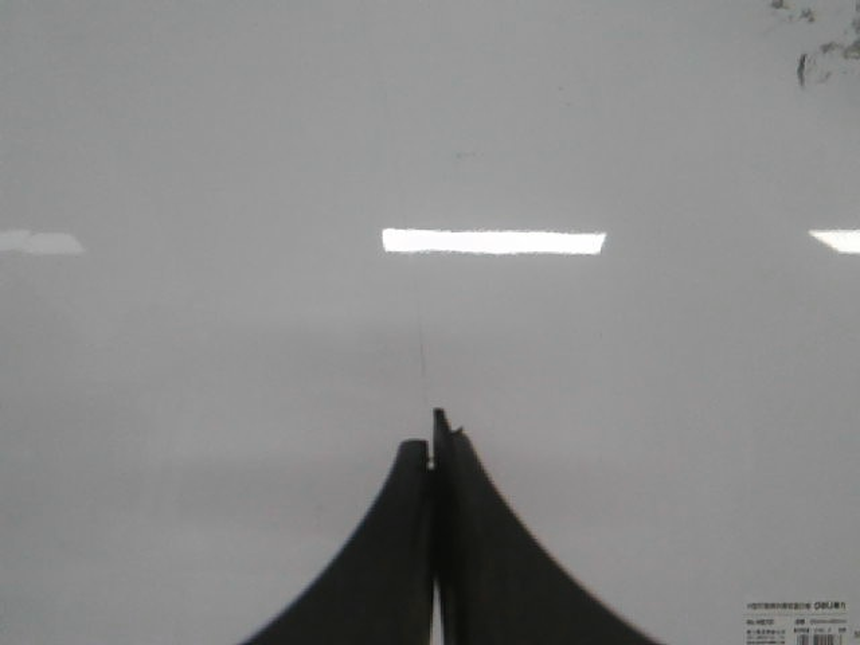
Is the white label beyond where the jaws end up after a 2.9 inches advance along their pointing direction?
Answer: Yes
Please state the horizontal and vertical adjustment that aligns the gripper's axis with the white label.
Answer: 7.1 inches to the right, 7.0 inches down
